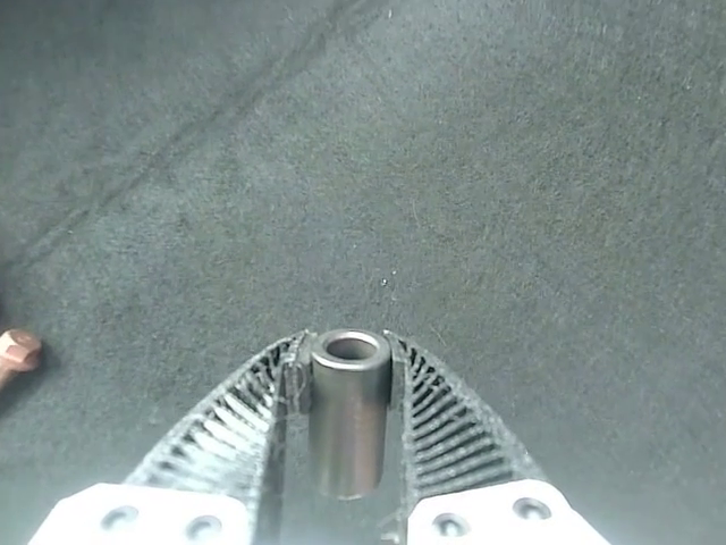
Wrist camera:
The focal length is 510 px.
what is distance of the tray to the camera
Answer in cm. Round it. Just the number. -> not found
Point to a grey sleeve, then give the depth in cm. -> (349,416), 12 cm
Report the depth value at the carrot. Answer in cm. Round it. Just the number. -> not in view
